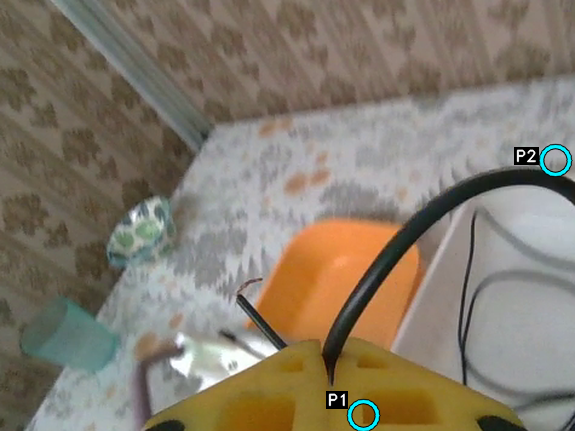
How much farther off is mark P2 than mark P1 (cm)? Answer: 41.7
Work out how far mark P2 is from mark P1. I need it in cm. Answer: 50.8
